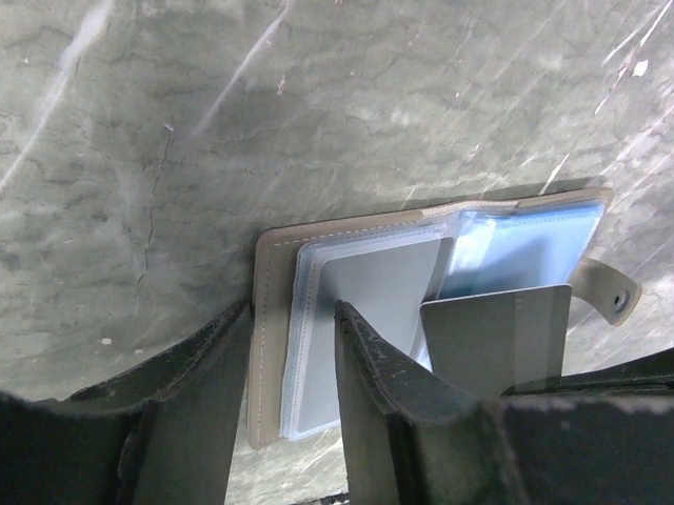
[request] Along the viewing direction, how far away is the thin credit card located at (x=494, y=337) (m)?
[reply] ~0.188 metres
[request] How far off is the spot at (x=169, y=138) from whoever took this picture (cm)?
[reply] ~10.7 centimetres
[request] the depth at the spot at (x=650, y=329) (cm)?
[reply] ~34.8 centimetres
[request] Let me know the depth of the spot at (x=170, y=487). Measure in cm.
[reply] ~6.9 centimetres
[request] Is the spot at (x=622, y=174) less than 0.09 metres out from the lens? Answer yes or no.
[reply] no
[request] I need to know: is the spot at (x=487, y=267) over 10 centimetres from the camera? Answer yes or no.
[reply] yes
